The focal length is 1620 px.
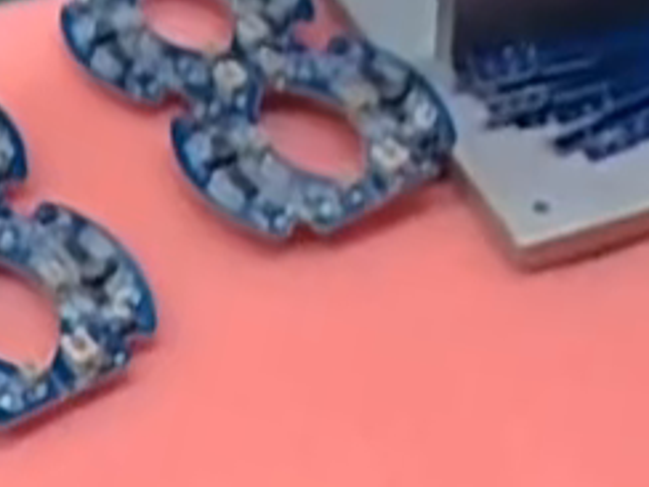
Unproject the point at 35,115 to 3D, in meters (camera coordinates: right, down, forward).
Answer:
(-0.078, -0.035, 0.437)

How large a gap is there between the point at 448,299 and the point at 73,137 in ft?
0.385

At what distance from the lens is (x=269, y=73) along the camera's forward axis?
43.8cm

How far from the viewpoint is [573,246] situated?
0.385 metres

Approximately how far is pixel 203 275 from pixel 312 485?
0.231 feet

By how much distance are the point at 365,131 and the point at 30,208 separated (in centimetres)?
8.8

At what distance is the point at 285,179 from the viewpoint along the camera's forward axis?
406mm

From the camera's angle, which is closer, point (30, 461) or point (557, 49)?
point (30, 461)

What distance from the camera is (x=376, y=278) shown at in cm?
38.3

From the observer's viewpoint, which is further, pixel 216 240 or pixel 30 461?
pixel 216 240

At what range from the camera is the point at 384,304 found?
0.376m

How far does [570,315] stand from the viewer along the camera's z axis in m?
0.378

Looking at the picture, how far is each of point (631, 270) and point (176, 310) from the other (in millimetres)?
107

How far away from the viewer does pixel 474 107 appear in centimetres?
41.3

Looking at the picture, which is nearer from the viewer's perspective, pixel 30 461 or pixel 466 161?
pixel 30 461

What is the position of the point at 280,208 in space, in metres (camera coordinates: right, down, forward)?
(-0.011, -0.008, 0.400)

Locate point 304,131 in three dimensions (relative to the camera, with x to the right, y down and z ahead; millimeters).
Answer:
(-5, -30, 433)

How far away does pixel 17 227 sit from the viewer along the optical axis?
1.314 feet

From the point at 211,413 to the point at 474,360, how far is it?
6.1cm

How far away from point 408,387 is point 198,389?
47 millimetres

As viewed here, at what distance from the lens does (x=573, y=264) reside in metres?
0.385
